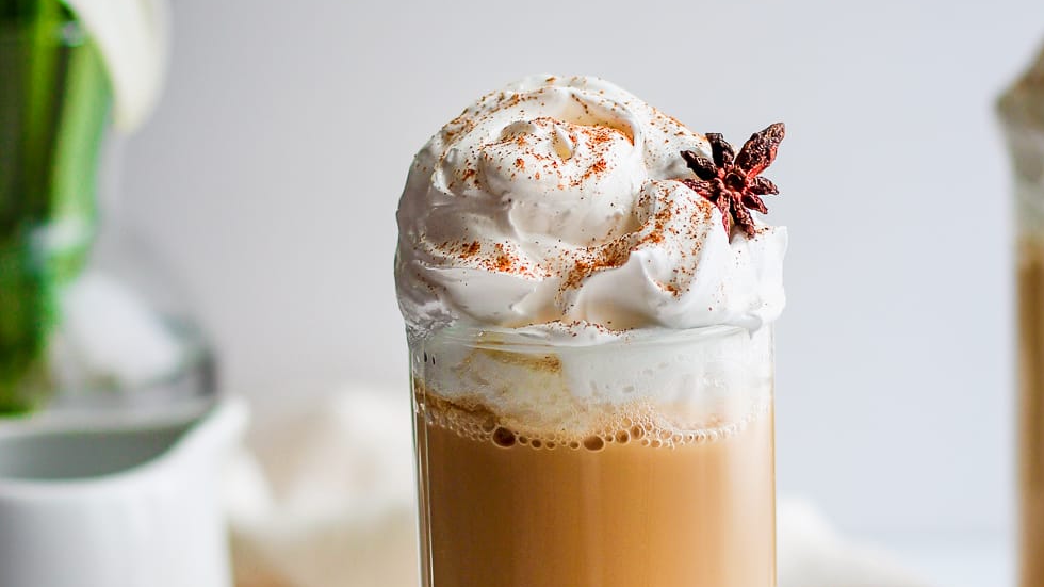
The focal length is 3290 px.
Estimate the distance from the camera to the whipped cream swirl @ (572, 218). Answer in cm. Leave out the unit. Answer: 55.4
In terms of distance from the camera, by what margin does the surface at (1038, 398) exceed the creamy tan beverage @ (599, 554) (cm)? Leave out the unit. Answer: 18.4
Which is closer to the camera if you compare the surface at (632, 586) and the surface at (20, 80)? Answer: surface at (632, 586)
i need the depth for the clear glass rim @ (570, 339)
Answer in cm. Leave out the unit. Answer: 54.9
depth from camera for the surface at (567, 103)
Answer in cm. Leave out the unit. Answer: 57.1
What distance is there between the clear glass rim @ (570, 339) and the creamy tan beverage @ (599, 554) (cm)? Leave out the unit. Answer: 4.2
